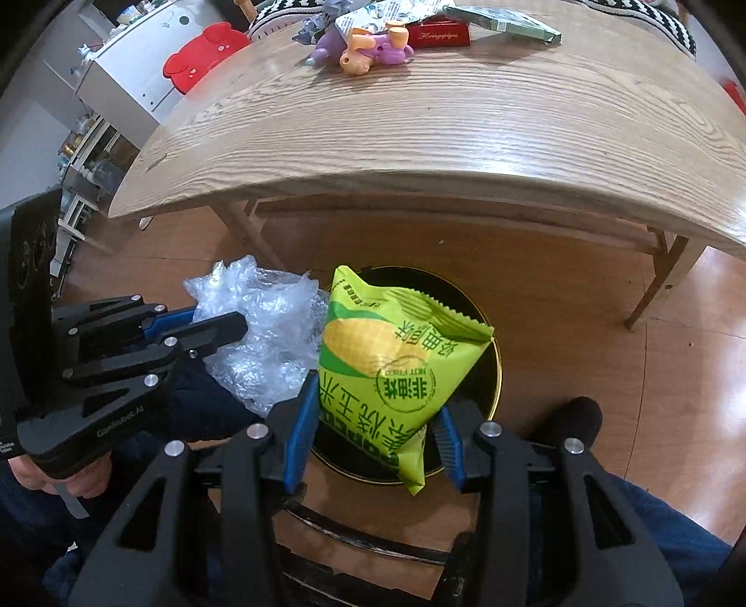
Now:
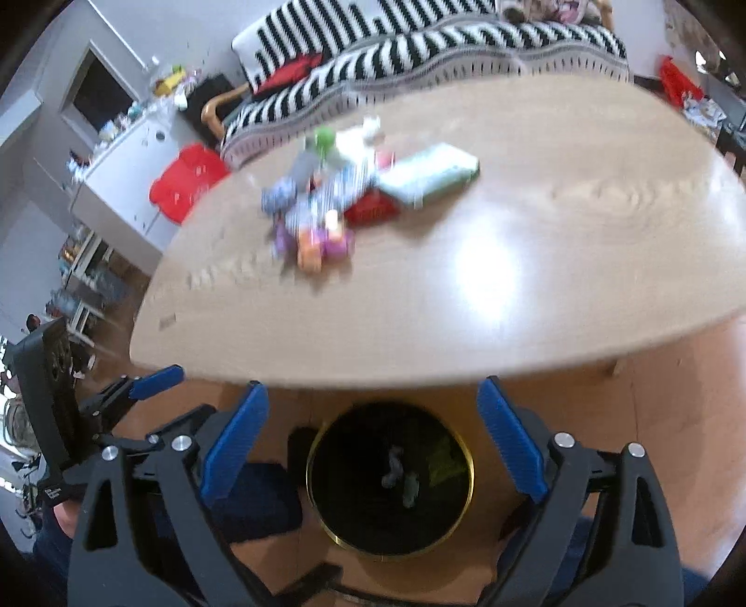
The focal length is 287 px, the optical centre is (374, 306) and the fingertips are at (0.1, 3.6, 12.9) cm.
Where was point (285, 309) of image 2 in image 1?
[311, 113]
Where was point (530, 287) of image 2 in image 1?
[608, 130]
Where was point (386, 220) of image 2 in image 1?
[455, 45]
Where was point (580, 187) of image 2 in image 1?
[661, 91]
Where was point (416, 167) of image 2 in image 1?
[495, 12]
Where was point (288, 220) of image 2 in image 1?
[339, 20]
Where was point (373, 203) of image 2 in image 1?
[444, 21]
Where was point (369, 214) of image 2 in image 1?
[436, 33]
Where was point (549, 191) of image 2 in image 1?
[632, 78]
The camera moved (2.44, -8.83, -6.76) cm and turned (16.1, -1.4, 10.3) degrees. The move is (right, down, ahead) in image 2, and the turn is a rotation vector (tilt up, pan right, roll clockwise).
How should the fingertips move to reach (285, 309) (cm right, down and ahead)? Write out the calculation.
Match in image 1: (311, 113)
Lens distortion: too large to triangulate
Depth: about 28.2 cm
Right of the camera: about -9.0 cm
Down from the camera: about 0.4 cm
From the fingertips = (right, down, depth) - fingertips = (-9.0, 0.4, 28.2) - (0.1, 3.6, 12.9) = (-9.1, -3.2, 15.3) cm
Between the fingers? no
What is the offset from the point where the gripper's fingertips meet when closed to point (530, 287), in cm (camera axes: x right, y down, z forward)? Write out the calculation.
Match in image 1: (608, 130)
Lens distortion: too large to triangulate
Depth: about 19.0 cm
Right of the camera: about 11.6 cm
Down from the camera: about -1.4 cm
From the fingertips = (right, down, depth) - fingertips = (11.6, -1.4, 19.0) - (0.1, 3.6, 12.9) = (11.5, -5.0, 6.1) cm
Between the fingers? no
